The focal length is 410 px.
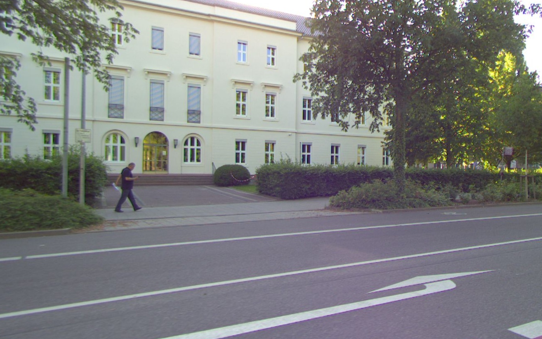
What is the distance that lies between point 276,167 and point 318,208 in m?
5.69

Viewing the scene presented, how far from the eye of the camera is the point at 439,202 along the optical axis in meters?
16.3

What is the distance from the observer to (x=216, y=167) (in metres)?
29.5

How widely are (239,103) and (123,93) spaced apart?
29.0ft

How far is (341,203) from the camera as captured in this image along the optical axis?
16.0 metres

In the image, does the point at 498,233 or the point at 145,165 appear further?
the point at 145,165

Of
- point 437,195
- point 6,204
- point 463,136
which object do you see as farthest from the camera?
point 463,136

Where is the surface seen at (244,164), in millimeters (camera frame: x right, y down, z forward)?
(-2129, -411, 35037)

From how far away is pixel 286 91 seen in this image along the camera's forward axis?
36327 mm

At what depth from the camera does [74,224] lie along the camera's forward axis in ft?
35.8

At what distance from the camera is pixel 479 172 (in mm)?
25963

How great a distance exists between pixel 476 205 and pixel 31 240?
14.9 m

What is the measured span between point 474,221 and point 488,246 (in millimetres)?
3903

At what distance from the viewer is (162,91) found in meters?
32.6

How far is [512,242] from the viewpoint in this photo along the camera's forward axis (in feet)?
24.7

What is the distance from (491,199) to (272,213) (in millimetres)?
10936

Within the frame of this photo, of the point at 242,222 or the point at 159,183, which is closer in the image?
the point at 242,222

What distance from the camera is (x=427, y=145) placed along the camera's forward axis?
3036 centimetres

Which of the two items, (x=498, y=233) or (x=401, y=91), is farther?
(x=401, y=91)

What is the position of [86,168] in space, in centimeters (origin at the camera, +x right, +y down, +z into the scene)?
(-689, -6, 1640)

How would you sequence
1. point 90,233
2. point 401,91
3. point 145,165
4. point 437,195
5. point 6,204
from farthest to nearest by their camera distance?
point 145,165 > point 437,195 > point 401,91 > point 6,204 > point 90,233

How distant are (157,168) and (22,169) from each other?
56.6ft

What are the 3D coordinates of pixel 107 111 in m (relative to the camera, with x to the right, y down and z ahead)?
(-11.73, -4.05, 31.15)
